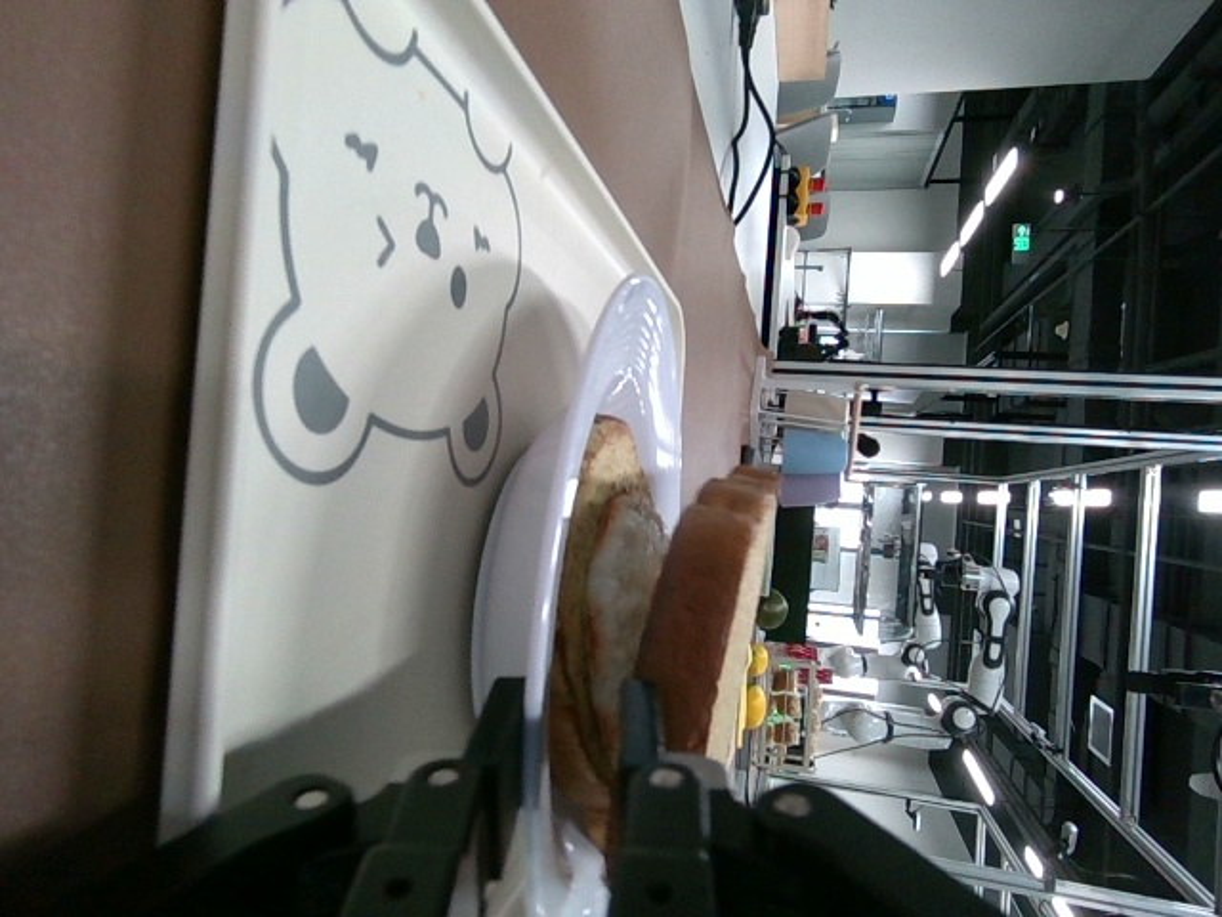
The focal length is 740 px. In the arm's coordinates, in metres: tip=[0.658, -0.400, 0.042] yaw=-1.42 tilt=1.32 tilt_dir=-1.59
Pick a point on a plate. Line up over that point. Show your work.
Plate: at (631, 381)
Spot straight below the gripper: (570, 746)
Offset right in the picture ~ 0.090 m
Offset up in the picture ~ 0.068 m
Picture right, in the arm's axes = (cos(yaw), sin(yaw)) = (cos(-1.42), sin(-1.42)) = (0.150, -0.989)
Picture up, in the arm's axes = (-sin(yaw), cos(yaw)) = (0.989, 0.150)
Move = offset right * picture right + offset up * picture up = 0.090 * (0.150, -0.989) + 0.068 * (0.989, 0.150) = (0.081, -0.079) m
New position = tip + move = (0.658, -0.400) + (0.081, -0.079) = (0.739, -0.479) m
Distance to move = sqrt(0.081**2 + (-0.079)**2) = 0.113 m
Lined up before moving (within 0.02 m)? 0.113 >= 0.02, so no
